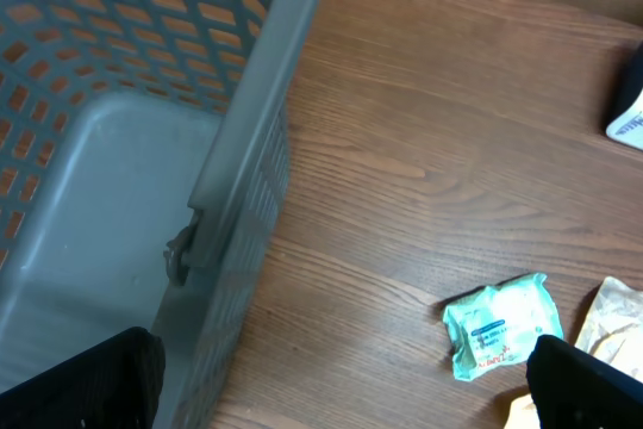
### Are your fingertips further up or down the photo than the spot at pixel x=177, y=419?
Up

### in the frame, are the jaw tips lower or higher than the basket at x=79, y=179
Lower

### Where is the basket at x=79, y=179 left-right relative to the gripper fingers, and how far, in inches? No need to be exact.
left: 11

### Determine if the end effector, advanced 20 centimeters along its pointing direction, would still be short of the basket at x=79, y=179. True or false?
True

